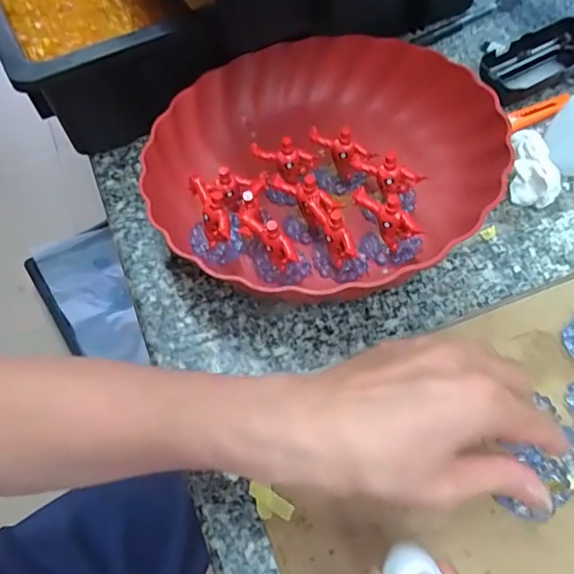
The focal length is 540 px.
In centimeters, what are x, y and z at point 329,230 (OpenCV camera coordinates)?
(2.7, -3.5, 33.7)

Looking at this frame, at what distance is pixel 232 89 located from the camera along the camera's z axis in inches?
17.41

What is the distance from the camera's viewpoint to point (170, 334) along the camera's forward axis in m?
0.355

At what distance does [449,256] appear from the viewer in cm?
37.9

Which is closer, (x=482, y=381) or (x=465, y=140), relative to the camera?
(x=482, y=381)

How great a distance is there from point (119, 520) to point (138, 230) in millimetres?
235

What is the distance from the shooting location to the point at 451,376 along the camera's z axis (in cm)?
22.7

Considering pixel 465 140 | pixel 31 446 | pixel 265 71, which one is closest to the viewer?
pixel 31 446

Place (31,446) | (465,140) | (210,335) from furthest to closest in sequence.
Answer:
(465,140), (210,335), (31,446)

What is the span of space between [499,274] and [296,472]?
223 mm

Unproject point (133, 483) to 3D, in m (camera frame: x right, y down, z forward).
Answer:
(-0.129, 0.165, 0.457)

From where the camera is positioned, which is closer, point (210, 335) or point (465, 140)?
point (210, 335)

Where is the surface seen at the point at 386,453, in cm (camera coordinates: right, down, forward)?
(3.9, 6.6, 21.6)

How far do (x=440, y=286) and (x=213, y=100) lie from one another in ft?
0.757

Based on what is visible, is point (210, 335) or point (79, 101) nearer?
point (210, 335)

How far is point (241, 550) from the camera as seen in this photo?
0.921 feet

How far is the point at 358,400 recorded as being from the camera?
0.226 meters

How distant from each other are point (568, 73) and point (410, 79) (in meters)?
0.139

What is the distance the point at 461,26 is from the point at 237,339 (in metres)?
0.396

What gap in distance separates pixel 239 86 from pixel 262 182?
0.128 meters

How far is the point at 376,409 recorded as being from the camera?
0.223m

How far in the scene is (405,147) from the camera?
44.0 cm

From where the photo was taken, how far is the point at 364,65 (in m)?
0.445
